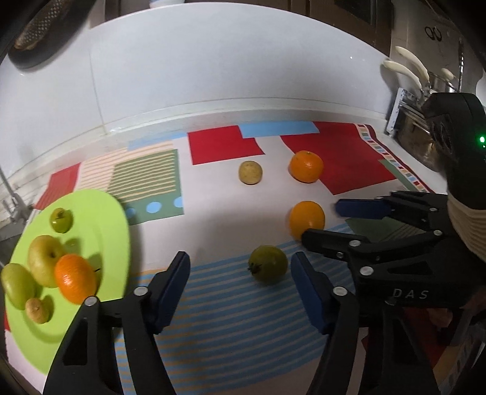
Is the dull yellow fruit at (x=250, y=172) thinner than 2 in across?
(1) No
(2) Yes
2
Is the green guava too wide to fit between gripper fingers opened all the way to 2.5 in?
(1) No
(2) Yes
1
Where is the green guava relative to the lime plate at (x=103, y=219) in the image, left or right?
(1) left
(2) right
2
